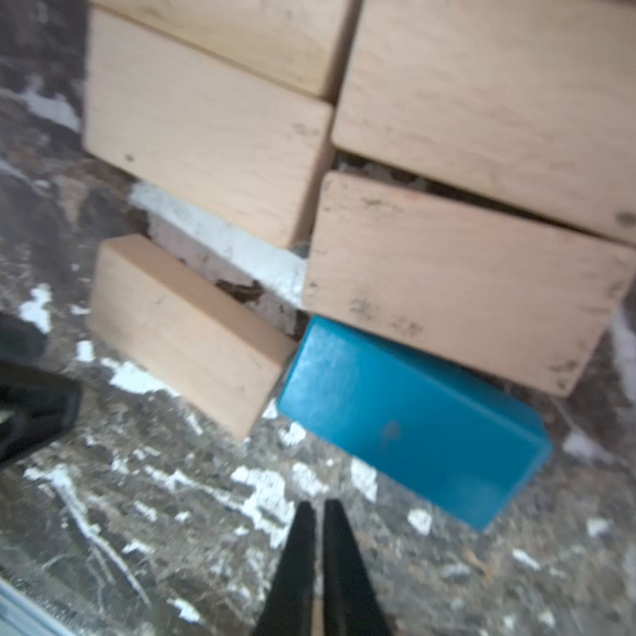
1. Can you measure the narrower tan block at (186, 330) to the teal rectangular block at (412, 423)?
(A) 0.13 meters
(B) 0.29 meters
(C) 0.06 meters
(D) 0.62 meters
C
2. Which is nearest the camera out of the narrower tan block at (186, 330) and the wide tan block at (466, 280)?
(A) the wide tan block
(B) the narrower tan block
A
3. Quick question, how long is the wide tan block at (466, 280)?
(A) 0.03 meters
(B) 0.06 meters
B
